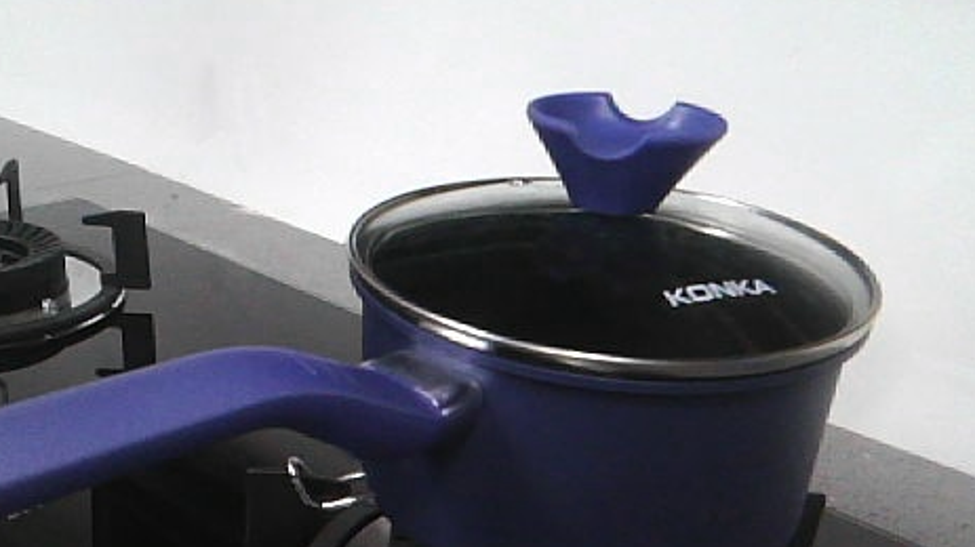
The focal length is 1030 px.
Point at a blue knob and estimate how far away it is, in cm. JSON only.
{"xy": [620, 163], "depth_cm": 31.5}
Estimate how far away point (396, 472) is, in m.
0.32
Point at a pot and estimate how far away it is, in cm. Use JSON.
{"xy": [582, 409], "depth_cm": 27.7}
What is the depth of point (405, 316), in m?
0.29
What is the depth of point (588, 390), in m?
0.27
